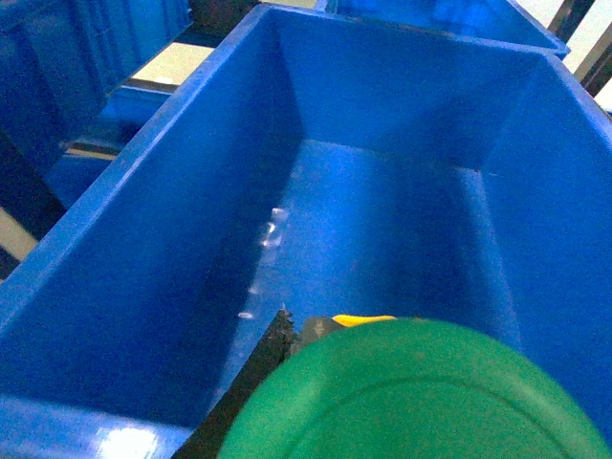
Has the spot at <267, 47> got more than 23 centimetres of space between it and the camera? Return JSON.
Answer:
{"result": true}
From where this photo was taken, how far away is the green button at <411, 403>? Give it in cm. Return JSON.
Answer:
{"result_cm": 5.8}
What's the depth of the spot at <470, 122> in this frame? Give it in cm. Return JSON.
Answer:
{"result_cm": 50.7}
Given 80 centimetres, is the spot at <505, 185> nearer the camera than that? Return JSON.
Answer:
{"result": true}
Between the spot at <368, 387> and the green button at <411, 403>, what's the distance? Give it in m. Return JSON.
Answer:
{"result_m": 0.007}
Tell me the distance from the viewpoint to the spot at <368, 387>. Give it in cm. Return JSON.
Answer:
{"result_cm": 6.0}
